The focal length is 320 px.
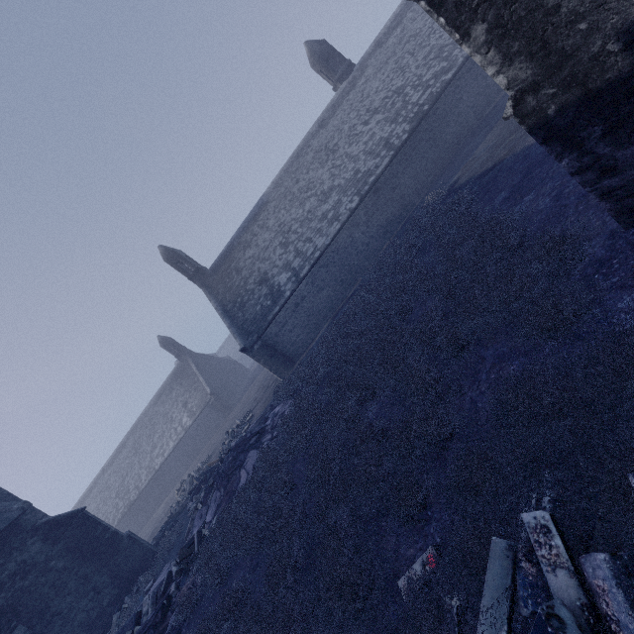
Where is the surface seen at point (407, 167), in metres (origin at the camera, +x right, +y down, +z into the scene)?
(5.41, -8.90, 18.92)

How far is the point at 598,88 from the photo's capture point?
3176 mm

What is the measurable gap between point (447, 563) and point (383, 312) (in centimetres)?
727

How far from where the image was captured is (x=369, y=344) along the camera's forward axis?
8523 mm

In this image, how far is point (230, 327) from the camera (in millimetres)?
21016

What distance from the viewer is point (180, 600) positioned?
8609mm

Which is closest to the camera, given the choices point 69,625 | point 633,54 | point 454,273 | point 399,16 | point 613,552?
point 613,552

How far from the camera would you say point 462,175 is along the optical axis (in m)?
13.8

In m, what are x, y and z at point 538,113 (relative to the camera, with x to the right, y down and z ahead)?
(2.56, -2.35, 3.66)

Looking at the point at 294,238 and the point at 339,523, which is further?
the point at 294,238

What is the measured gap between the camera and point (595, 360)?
303 centimetres

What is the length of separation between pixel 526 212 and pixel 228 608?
9.76m

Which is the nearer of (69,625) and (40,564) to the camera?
(69,625)

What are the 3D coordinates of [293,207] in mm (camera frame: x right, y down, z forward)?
(-1621, -7624, 22078)

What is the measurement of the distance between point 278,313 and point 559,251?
53.2 ft

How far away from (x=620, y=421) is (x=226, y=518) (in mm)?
10086

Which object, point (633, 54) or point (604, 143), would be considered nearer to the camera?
point (633, 54)

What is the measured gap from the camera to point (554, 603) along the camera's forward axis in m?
1.92

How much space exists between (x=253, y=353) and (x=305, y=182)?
12.4 metres

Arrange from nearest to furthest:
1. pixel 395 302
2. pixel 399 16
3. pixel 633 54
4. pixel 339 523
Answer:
pixel 633 54 → pixel 339 523 → pixel 395 302 → pixel 399 16

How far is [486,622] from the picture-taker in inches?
92.4

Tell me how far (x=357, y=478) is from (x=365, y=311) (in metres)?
6.91

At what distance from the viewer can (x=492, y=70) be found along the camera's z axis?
141 inches
